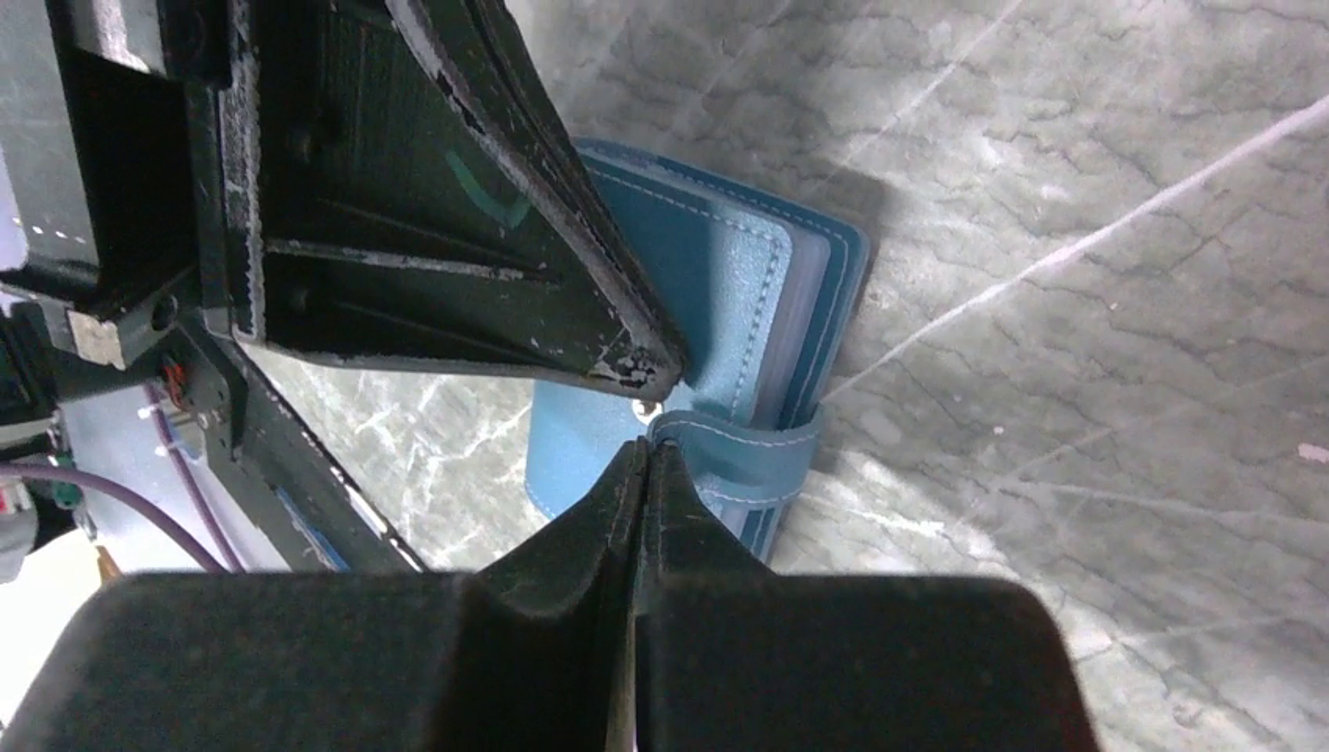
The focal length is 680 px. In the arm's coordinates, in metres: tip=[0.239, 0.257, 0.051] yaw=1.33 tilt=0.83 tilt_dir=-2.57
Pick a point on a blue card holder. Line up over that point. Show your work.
Blue card holder: pixel (704, 226)
Going straight down, the gripper lands at: (747, 406)
Gap right in the image ≈ 0.006 m (as if seen from straight overhead; perspective puts the point's pixel left of the landing spot)
Gap up in the image ≈ 0.049 m
Image right, in the arm's axes = (cos(yaw), sin(yaw)) = (cos(1.33), sin(1.33)) = (0.238, 0.971)
Image up, in the arm's axes = (-sin(yaw), cos(yaw)) = (-0.971, 0.238)
Move = gap right × image right + gap up × image up = 0.006 × (0.238, 0.971) + 0.049 × (-0.971, 0.238) = (-0.046, 0.017) m
Target = tip + move = (0.239, 0.257) + (-0.046, 0.017) = (0.193, 0.274) m
Distance to move = √((-0.046)² + 0.017²) = 0.049 m
Lined up to begin with (within 0.02 m)? 0.049 ≥ 0.02, so no
